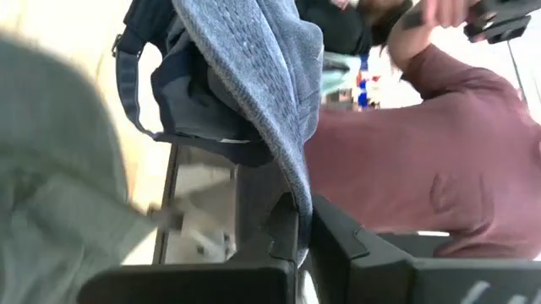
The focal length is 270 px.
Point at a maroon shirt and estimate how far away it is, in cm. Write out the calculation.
Position in the image: (427, 165)
Endpoints: (408, 230), (480, 68)
Size in pixels = √((480 − 408)² + (230 − 68)²) = 177 px
True size ≈ 46.9 cm
Distance = focal length × true size / size in pixels = 270 × 46.9 / 177 = 71.5 cm
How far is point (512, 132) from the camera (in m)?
0.669
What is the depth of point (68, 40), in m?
0.226
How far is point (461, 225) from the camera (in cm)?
67.1
